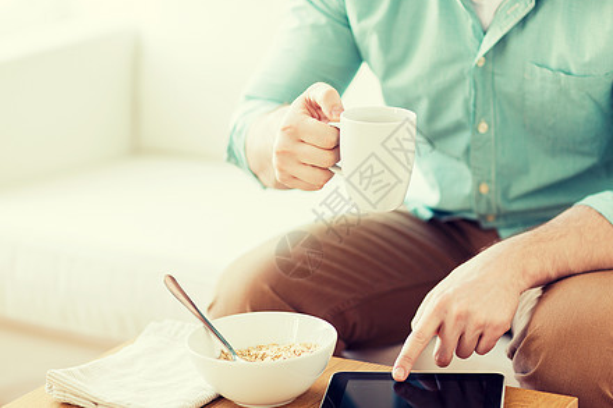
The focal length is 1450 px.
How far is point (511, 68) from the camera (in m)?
1.782
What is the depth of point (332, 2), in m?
1.892
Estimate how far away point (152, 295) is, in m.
2.065
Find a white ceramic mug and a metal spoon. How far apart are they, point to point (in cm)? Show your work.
White ceramic mug: at (376, 155), depth ≈ 145.7 cm
Metal spoon: at (197, 314), depth ≈ 147.0 cm
Offset across the image ≈ 24.2 cm
Depth offset = 147.0 - 145.7 = 1.3 cm
Total distance = √(offset across the image² + depth offset²) = √(24.2² + 1.3²) = 24.2 cm
